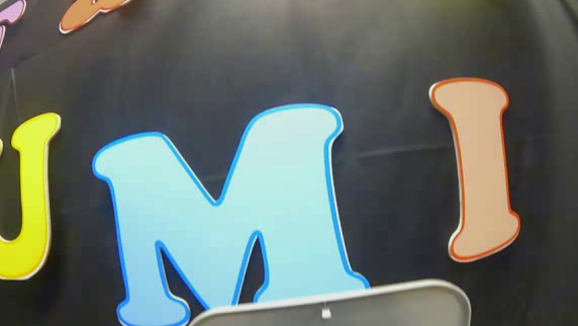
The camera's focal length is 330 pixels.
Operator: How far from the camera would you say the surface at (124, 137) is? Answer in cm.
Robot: 40.7 centimeters
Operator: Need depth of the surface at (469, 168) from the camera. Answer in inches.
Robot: 15.6 inches
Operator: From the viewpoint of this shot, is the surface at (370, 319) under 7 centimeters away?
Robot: Nope
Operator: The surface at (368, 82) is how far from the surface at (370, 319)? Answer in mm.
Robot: 347 millimeters
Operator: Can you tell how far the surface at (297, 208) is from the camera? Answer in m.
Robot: 0.374 meters
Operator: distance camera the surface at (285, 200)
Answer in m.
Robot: 0.376 meters
